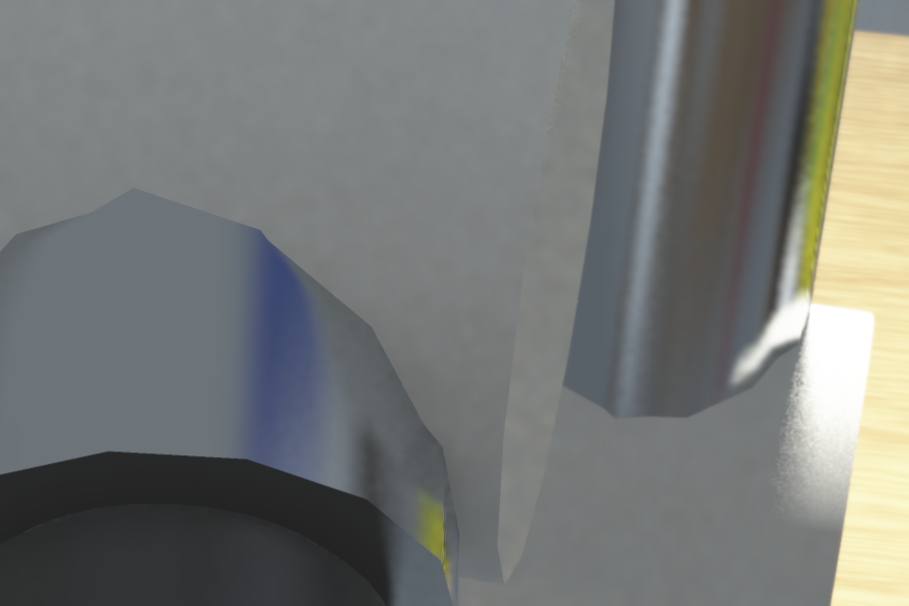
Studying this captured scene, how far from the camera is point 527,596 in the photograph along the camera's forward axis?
2.280 ft

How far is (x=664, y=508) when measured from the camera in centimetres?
67.9

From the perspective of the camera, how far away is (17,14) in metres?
0.381

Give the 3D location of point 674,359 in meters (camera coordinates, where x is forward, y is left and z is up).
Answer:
(0.677, -0.050, -0.013)

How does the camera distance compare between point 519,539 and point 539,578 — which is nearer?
point 519,539

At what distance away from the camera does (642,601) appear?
2.259 ft

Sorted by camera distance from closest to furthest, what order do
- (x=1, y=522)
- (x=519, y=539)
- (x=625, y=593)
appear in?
(x=1, y=522) → (x=519, y=539) → (x=625, y=593)

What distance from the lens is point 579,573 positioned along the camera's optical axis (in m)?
0.688

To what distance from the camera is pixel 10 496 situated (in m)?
0.359

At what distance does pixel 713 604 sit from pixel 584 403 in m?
0.055

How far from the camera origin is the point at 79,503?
0.360m

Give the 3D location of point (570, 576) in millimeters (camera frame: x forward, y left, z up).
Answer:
(688, -27, -63)

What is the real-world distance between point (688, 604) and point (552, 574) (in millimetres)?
32

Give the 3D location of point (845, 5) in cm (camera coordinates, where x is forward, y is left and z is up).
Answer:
(66.1, -8.7, 6.6)

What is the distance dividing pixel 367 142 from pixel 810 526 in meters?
0.324

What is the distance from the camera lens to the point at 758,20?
647mm

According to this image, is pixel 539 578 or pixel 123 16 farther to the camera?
pixel 539 578

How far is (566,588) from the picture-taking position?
2.265ft

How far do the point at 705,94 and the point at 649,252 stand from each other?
0.039m

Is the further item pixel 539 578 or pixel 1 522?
pixel 539 578

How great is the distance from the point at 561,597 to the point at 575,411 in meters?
0.045

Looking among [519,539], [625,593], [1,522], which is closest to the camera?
[1,522]
